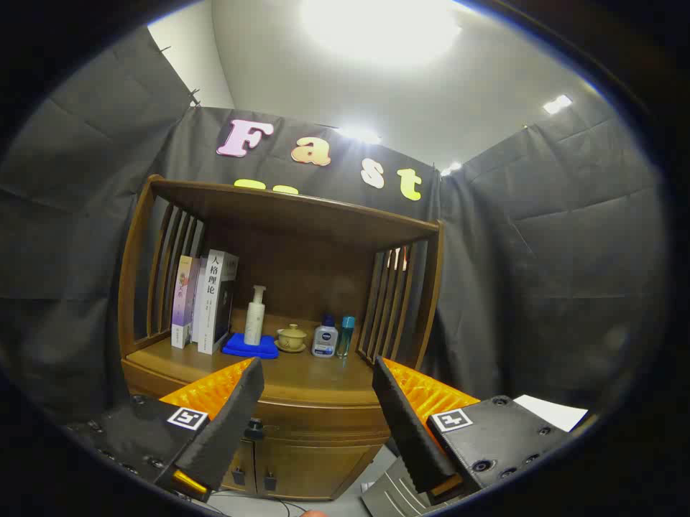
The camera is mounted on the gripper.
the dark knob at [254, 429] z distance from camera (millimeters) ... 288
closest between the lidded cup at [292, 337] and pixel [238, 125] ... lidded cup at [292, 337]
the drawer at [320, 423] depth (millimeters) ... 313
